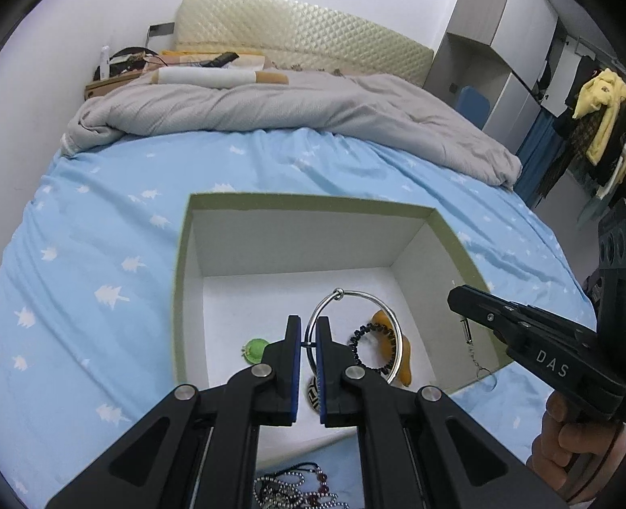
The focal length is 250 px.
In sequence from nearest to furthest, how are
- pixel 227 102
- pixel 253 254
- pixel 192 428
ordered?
1. pixel 192 428
2. pixel 253 254
3. pixel 227 102

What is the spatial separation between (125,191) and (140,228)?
94 millimetres

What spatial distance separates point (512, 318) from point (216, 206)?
209 millimetres

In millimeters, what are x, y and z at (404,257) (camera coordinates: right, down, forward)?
(112, 3, 289)

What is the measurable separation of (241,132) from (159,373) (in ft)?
1.564

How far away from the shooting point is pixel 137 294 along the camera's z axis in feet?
0.668

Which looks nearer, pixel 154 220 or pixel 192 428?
pixel 192 428

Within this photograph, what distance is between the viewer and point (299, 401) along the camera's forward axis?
18.6 cm

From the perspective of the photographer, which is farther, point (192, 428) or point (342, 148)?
point (342, 148)

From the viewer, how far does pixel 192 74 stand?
0.484 meters

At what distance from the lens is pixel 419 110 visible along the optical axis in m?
0.858

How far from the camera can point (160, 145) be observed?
1.243 feet

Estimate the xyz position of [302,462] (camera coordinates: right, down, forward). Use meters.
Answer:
(-0.007, 0.169, 0.150)

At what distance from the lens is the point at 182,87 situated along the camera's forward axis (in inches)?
17.80

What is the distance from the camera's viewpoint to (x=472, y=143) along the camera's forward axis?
765 mm

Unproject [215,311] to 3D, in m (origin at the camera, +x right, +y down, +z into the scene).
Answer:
(-0.092, 0.054, 0.218)

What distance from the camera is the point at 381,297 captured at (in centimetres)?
28.2

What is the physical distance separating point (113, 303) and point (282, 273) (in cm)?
18.9

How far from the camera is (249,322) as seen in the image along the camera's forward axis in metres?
0.222

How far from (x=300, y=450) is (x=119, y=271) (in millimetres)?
254

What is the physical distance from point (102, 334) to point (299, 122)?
0.538 metres

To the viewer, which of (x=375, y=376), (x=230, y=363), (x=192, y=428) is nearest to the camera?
(x=192, y=428)

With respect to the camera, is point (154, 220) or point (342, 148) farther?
point (342, 148)
